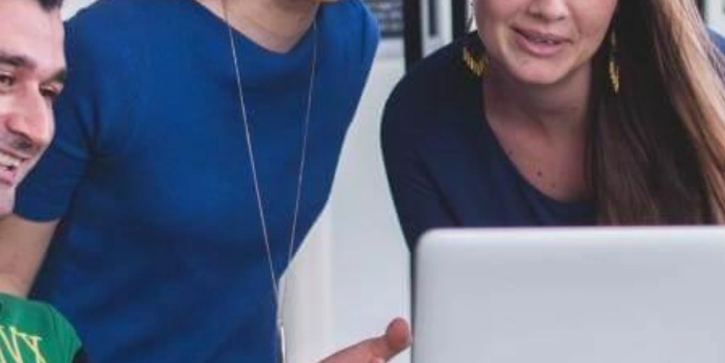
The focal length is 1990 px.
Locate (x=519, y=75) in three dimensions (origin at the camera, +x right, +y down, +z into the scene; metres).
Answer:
(0.17, -0.12, 2.18)

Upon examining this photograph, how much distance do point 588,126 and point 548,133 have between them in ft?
0.16

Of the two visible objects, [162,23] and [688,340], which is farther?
[162,23]

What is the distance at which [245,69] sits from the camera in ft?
7.33

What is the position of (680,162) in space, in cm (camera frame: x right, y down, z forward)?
(36, -2, 225)

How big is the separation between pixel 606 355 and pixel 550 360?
0.04 m

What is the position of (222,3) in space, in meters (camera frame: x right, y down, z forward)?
(-0.16, -0.20, 2.26)

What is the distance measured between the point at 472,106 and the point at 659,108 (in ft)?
0.73

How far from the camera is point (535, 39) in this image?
2170 mm

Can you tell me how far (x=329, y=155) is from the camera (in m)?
2.40

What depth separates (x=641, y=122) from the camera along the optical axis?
89.2 inches

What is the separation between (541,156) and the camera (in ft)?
7.59

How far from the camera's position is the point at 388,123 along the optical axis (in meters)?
2.39

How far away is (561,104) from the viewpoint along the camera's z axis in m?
2.29

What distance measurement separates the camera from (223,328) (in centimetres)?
226

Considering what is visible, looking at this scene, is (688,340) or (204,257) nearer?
(688,340)

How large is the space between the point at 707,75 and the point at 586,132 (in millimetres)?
155

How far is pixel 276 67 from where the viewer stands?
2261mm

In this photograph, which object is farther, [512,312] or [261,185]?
[261,185]

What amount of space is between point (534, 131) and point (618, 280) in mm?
1066

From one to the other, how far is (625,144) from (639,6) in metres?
0.16
